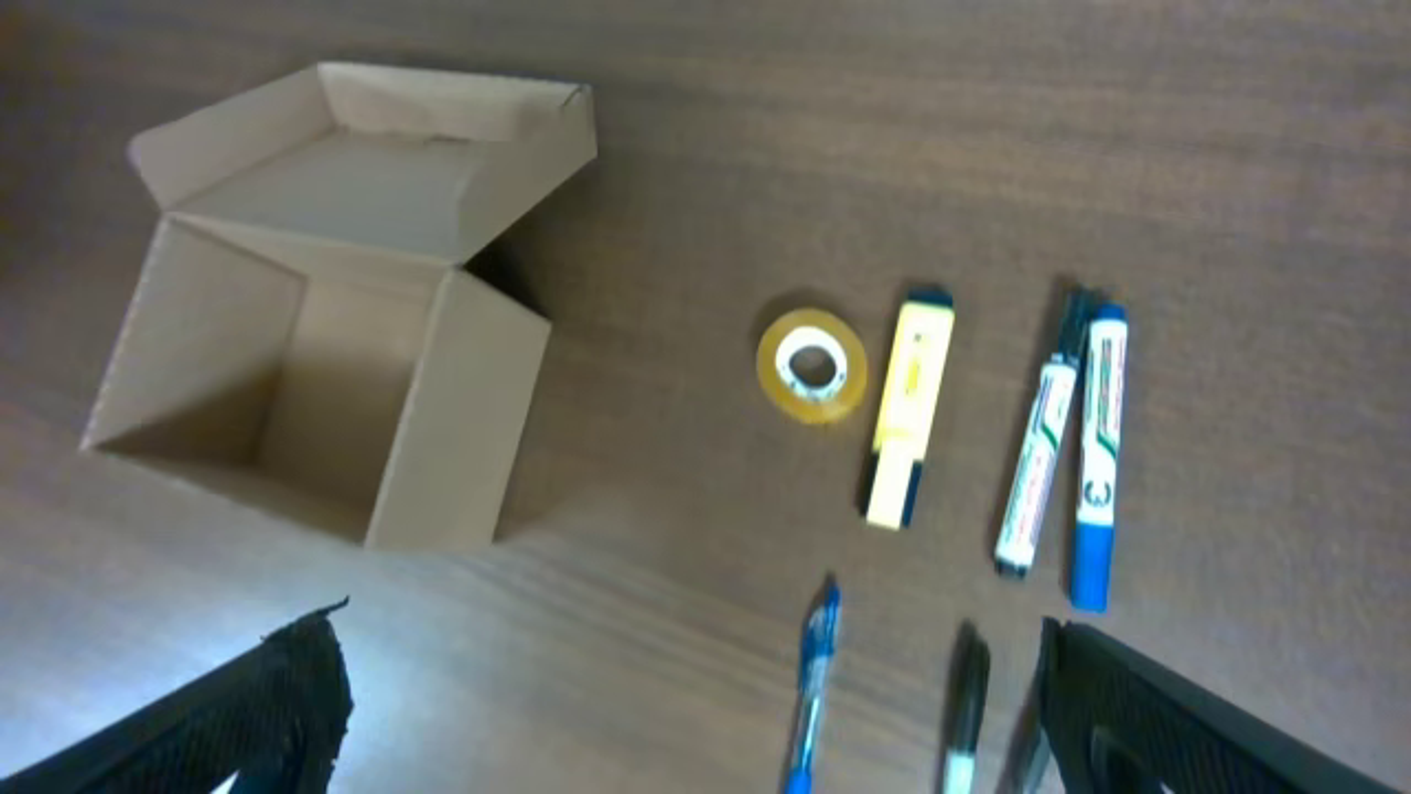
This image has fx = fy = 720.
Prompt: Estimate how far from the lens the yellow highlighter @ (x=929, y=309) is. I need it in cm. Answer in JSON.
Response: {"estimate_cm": 35.1}

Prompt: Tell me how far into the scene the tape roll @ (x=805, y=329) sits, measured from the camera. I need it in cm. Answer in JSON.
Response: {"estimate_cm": 36.3}

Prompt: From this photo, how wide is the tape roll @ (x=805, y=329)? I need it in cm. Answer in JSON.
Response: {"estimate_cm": 5.4}

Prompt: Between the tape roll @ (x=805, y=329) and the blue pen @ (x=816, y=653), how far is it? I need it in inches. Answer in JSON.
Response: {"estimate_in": 6.3}

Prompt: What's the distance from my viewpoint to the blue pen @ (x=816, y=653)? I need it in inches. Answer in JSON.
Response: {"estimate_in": 13.7}

